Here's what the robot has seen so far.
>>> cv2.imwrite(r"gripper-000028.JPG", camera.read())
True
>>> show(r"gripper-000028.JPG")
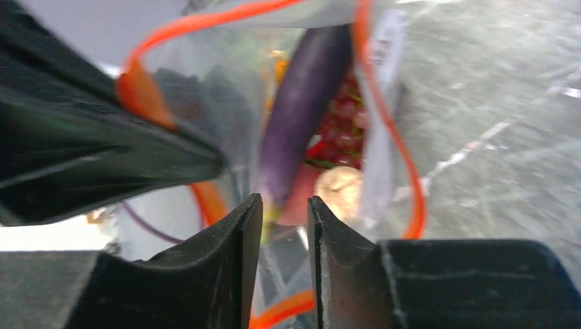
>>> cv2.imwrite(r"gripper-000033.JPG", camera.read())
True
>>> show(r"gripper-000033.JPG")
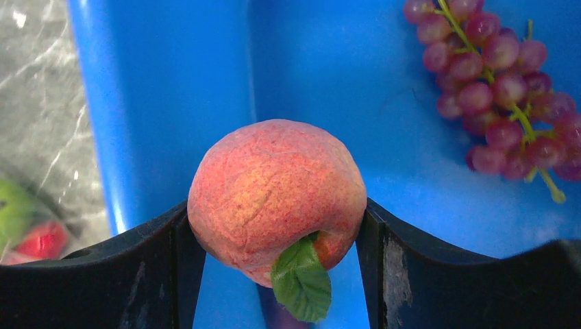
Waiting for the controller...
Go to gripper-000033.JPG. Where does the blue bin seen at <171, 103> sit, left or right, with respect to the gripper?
left

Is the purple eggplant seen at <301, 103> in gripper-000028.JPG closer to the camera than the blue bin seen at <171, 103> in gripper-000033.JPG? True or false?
False

